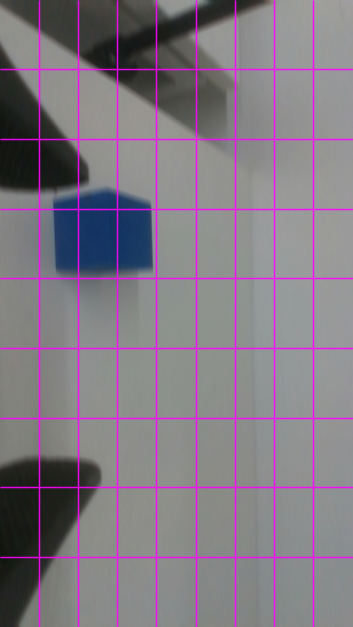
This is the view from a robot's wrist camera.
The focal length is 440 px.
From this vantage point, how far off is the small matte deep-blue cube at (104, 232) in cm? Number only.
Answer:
30.0
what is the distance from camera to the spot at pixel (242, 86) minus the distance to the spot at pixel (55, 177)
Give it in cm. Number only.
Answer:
54.4
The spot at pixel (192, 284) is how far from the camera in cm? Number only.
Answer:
49.3
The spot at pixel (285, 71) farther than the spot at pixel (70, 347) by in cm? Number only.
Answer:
28.3
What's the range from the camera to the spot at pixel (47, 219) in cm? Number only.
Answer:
31.8
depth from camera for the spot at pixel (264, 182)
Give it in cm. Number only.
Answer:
62.9
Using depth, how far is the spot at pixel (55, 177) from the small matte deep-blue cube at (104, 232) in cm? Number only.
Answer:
19.7
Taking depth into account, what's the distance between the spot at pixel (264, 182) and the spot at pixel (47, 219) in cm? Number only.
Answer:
39.9
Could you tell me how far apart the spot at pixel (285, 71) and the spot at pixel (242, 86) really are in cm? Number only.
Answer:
6.4
